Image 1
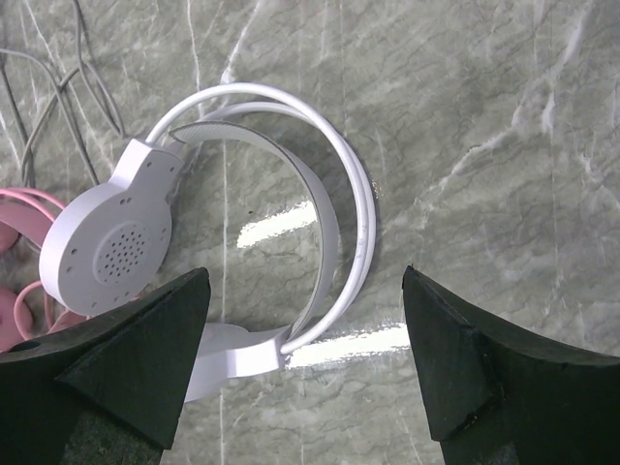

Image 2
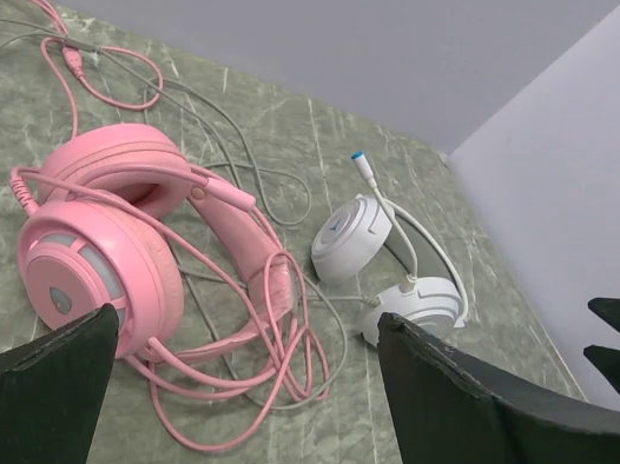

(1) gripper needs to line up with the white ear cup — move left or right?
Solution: right
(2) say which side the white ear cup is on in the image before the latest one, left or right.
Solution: left
